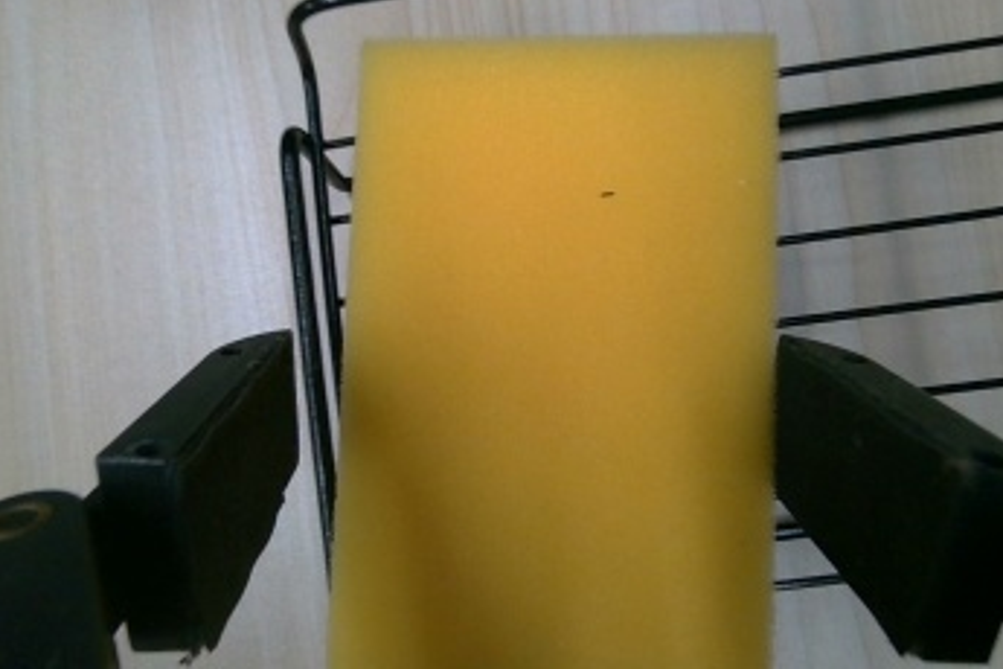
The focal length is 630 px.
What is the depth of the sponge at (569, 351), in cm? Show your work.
Actual size ≈ 6.5 cm
Endpoints: (348, 348), (772, 355)
Apparent size = √((772 − 348)² + (355 − 348)²) = 424 px
Distance = focal length × actual size ÷ apparent size = 630 × 6.5 ÷ 424 = 9.7 cm
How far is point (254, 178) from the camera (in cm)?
17.7
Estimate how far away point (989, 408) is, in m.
0.16
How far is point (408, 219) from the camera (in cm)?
10.6
